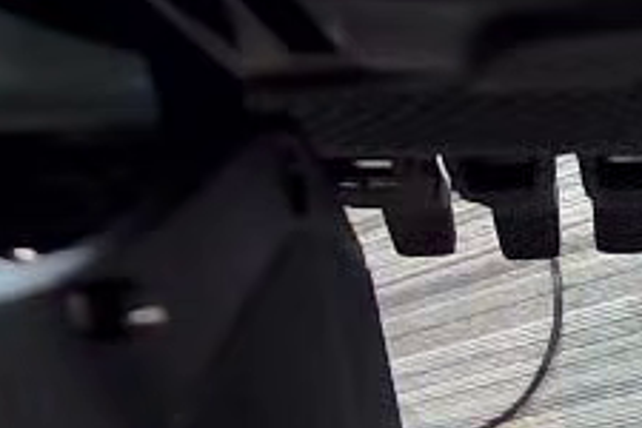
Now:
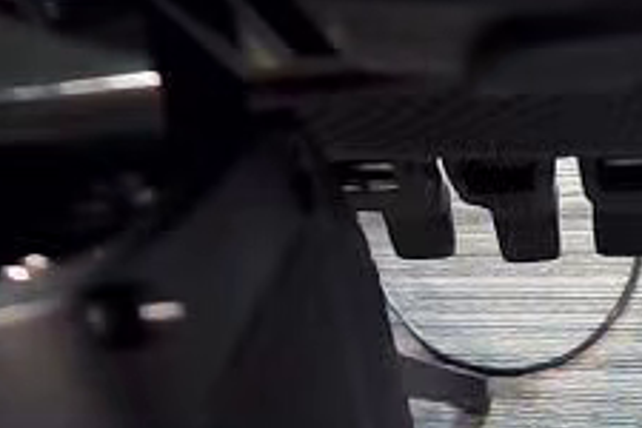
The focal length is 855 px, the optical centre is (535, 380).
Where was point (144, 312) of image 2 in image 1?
on the gripper
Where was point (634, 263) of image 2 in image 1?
[557, 303]
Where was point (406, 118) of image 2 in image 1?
on the gripper
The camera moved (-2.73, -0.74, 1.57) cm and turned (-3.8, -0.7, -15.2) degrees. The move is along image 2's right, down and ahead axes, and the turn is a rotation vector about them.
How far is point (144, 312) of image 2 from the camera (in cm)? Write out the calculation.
In image 1: it moves with the camera, so can't triangulate
Estimated depth ≈ 4.6 cm
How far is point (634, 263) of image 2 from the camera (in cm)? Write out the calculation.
In image 1: (557, 303)
Lens distortion: small
With the camera's turn undone = (557, 303) rotated by (3.8, 0.7, 15.2) degrees = (595, 256)
Parallax in x = 595 − 634 = -39 px
Pixels from centre = 595 − 535 = 60 px
Depth = (focal length × move right − pixels from centre × move ahead) ÷ parallax = (855 × (-2.73) − 60 × 1.57) ÷ (-39) = (-2334.15 − 94.2) ÷ (-39) = -2428.35 ÷ (-39) = 62.3 cm
